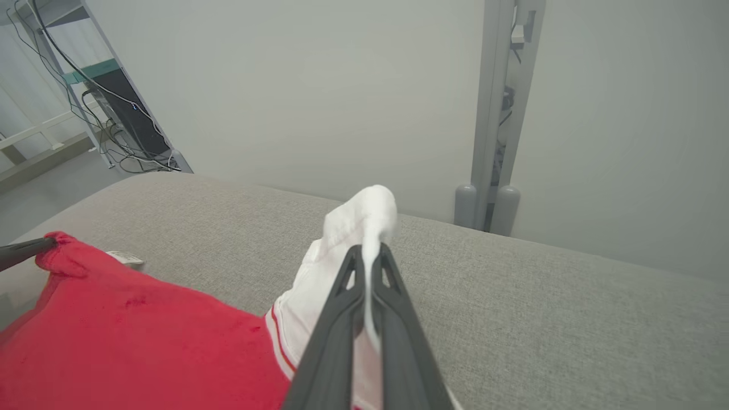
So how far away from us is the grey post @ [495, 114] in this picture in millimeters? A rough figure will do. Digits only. 434
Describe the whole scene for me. A dark gripper in the foreground pinches white fabric above a grey speckled surface, with red fabric spread at the lower left. Another dark tip holds the red fabric at the left edge. Pale panels stand behind, and loose cables hang at the upper left.
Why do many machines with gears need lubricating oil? Oil reduces friction and wear between the moving gear teeth and helps carry away heat.
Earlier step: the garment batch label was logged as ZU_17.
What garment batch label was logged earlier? ZU_17
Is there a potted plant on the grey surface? No, there is no potted plant in view.
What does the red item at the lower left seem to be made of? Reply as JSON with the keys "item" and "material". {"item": "red item at the lower left", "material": "fabric"}
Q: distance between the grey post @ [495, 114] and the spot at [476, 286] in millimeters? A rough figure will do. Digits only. 333
